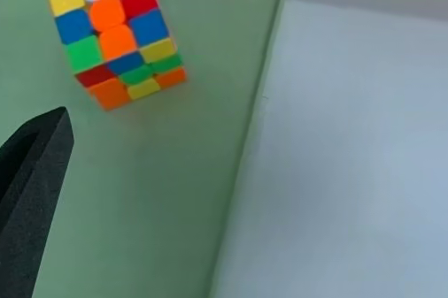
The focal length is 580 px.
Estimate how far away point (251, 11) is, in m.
0.362
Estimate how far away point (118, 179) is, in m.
0.339
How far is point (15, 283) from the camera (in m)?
0.089
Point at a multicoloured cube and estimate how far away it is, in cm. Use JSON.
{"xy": [122, 52], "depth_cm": 29.8}
